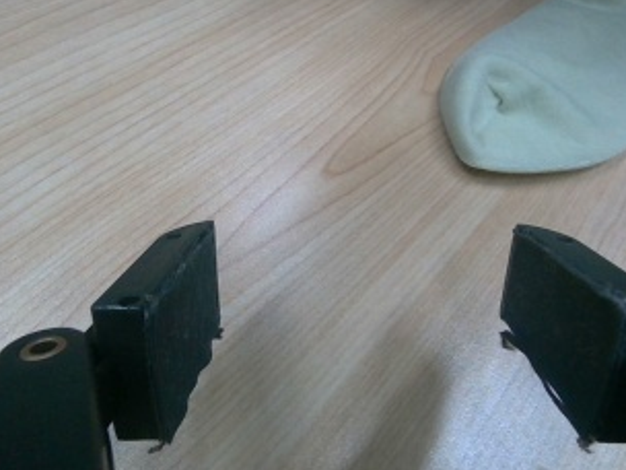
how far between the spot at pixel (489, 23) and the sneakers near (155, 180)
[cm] I'd need a view that shows the sneakers, and this one doesn't.
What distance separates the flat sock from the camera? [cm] About 18.3 centimeters
